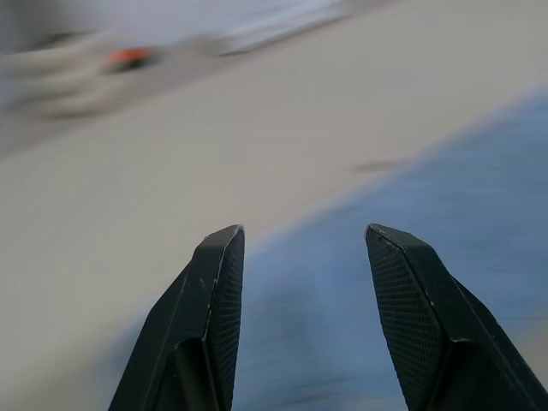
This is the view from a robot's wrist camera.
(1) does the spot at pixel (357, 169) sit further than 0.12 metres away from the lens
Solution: Yes.
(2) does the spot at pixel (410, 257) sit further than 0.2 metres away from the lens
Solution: No.
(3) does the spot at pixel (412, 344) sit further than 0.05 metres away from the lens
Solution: Yes.
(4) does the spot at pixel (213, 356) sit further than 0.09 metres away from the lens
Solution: No.
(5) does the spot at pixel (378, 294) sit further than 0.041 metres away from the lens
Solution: Yes.
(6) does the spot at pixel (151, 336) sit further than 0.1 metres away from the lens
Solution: No.
